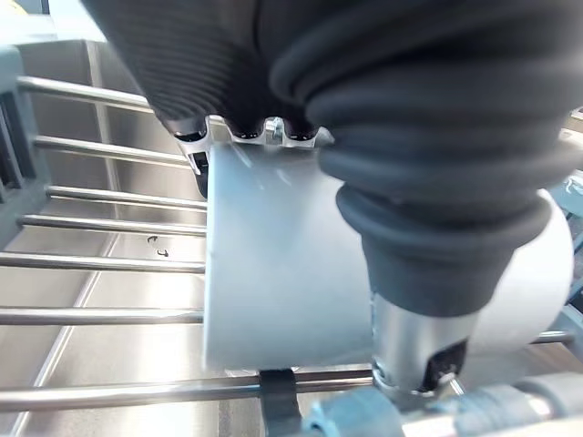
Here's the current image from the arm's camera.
Prompt: Which is at less depth: the spot at <347, 33> or the spot at <273, 332>?
Response: The spot at <347, 33>.

Prompt: What depth does the camera see the cup at <281, 274> at, in centimeters?
Response: 9.0 centimeters.

Prompt: Camera-to-spot at <219, 265> range, in centimeters?
Response: 8.8 centimeters.

Prompt: What is the depth value of the spot at <310, 222>, in centimeters?
Response: 9.2 centimeters.

Prompt: what is distance of the spot at <557, 226> to the camera
Give it in centimeters.
Response: 9.6 centimeters.

Prompt: How far away from the viewer does the spot at <557, 261> sit, in centimeters?
Response: 9.5 centimeters.

Prompt: What's the range from the camera to the spot at <401, 175>, in centimeters?
Response: 5.1 centimeters.

